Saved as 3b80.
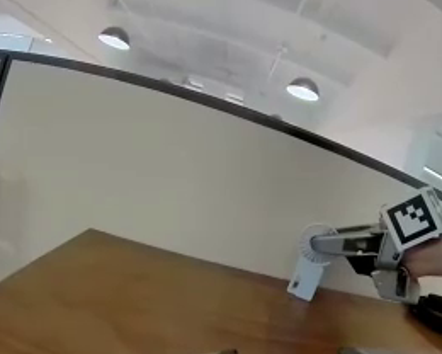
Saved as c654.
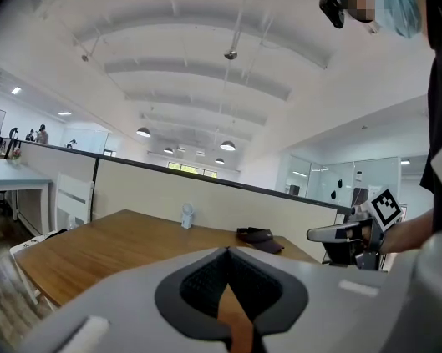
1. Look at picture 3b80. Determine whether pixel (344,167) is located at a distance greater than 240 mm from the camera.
yes
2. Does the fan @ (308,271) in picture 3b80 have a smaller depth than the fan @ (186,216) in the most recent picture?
yes
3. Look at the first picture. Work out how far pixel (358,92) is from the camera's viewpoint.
4727 mm
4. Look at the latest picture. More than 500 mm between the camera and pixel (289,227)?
yes
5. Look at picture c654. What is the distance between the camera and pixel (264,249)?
479 mm
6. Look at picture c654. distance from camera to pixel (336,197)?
2890 mm
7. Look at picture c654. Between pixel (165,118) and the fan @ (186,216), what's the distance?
5768 mm
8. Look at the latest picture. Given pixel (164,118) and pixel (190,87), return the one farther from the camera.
pixel (164,118)
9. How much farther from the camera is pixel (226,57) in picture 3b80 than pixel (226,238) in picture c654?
5161 mm
